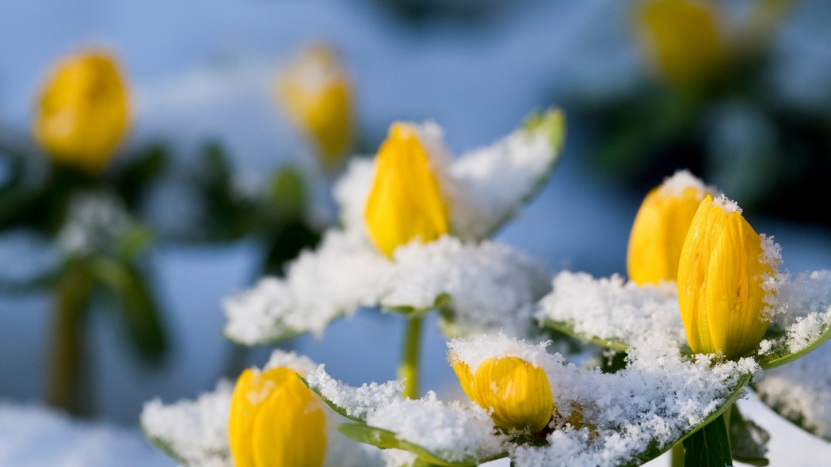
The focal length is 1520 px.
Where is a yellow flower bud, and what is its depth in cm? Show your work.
Location: (722, 282)
Edge pixels: (719, 199), (726, 357)
Span in pixels = sqrt((726 - 719)^2 + (357 - 199)^2) = 158 px
Actual span: about 2.0 cm
Distance from the camera = focal length * actual span / span in pixels = 1520 * 2.0 / 158 = 19.2 cm
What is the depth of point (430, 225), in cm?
22.3
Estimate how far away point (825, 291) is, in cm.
20.1
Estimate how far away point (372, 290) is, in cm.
21.8
